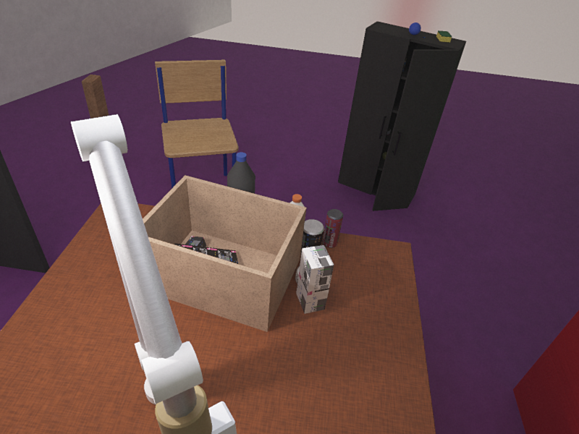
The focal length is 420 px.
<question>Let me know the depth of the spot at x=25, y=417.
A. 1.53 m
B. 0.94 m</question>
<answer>B</answer>
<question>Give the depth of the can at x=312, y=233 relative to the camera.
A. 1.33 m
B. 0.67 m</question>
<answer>A</answer>
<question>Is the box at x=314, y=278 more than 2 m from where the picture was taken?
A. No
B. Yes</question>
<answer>A</answer>
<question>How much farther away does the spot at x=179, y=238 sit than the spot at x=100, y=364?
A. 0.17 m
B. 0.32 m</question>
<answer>B</answer>
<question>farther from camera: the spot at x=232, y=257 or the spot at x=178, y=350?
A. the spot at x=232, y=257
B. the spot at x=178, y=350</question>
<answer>A</answer>
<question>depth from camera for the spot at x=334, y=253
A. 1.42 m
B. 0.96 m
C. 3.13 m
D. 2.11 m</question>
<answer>A</answer>
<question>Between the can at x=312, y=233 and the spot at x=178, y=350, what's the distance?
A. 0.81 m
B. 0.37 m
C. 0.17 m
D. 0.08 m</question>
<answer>A</answer>
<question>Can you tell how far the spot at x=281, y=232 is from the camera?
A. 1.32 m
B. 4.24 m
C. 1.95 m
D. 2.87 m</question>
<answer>A</answer>
